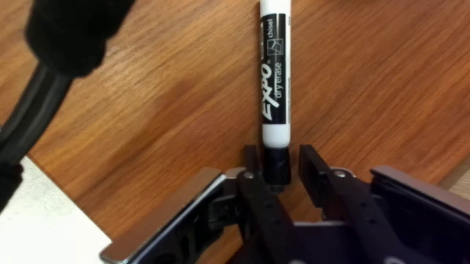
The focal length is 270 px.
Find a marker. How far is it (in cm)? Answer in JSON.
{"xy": [275, 73], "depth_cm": 15.7}
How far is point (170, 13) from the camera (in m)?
0.159
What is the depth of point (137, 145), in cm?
16.0
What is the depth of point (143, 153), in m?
0.161
